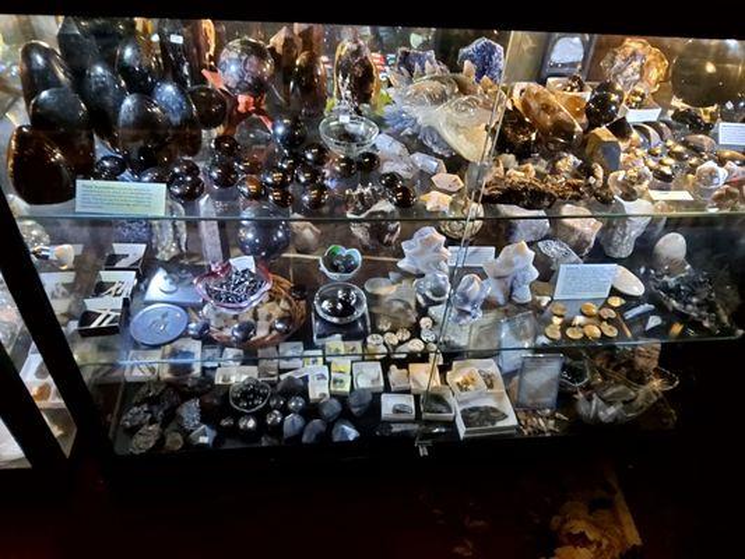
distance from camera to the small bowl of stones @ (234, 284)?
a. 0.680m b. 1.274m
b. 1.274m
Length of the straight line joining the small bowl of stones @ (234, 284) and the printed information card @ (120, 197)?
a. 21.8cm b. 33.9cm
a. 21.8cm
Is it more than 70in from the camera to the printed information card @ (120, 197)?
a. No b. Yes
a. No
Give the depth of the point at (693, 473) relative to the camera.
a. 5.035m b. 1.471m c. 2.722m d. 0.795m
b. 1.471m
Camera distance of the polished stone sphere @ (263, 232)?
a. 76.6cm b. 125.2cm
b. 125.2cm
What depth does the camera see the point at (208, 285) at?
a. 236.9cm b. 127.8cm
b. 127.8cm
